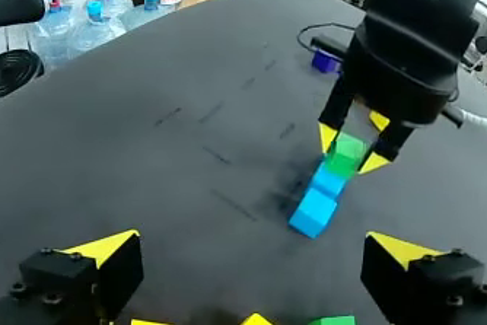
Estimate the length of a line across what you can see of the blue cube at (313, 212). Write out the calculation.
Real size ≈ 3.9 cm
Edge pixels: (302, 231), (324, 195)
Apparent size = √((324 - 302)² + (231 - 195)²) = 42 px
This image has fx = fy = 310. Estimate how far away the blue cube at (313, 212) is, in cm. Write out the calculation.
Distance = focal length × real size / apparent size = 310 × 3.9 / 42 = 28.8 cm
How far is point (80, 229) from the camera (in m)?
0.23
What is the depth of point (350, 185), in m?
0.33
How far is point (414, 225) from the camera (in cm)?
30.7
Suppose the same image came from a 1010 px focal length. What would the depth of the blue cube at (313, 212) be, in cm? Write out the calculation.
Distance = focal length × real size / apparent size = 1010 × 3.9 / 42 = 93.8 cm
